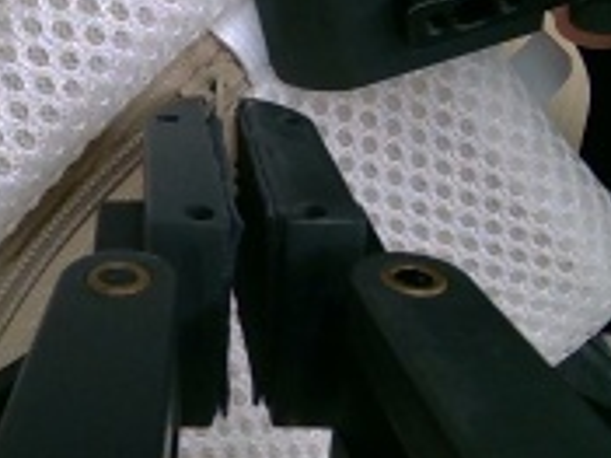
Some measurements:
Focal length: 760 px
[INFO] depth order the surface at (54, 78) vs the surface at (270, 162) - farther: the surface at (54, 78)
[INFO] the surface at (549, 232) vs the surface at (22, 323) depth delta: 4.1 cm
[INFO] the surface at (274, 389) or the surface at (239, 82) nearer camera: the surface at (274, 389)
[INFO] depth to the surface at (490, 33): 11.5 cm
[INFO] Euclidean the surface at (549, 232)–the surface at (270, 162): 7.8 cm
